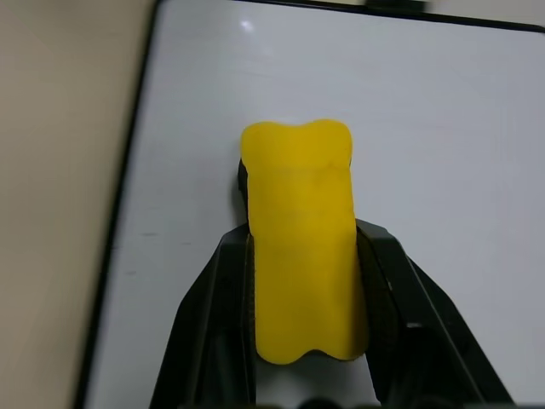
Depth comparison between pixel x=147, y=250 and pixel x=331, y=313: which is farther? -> Given pixel x=147, y=250 and pixel x=331, y=313, the farther one from the lens is pixel x=147, y=250.
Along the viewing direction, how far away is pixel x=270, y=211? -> The depth of pixel x=270, y=211 is 8.9 centimeters.
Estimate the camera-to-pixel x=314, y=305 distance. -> Relative to the camera, pixel x=314, y=305 sits at a depth of 8.0 centimeters.
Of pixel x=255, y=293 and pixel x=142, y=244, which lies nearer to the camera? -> Of the two, pixel x=255, y=293 and pixel x=142, y=244, the one nearest the camera is pixel x=255, y=293.
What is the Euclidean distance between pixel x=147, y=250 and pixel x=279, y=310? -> The actual distance between pixel x=147, y=250 and pixel x=279, y=310 is close to 4.5 centimeters.
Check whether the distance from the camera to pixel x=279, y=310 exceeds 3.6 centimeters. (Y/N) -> Y.
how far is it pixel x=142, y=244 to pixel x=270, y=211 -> The 3D distance between pixel x=142, y=244 and pixel x=270, y=211 comes to 4.1 centimeters.
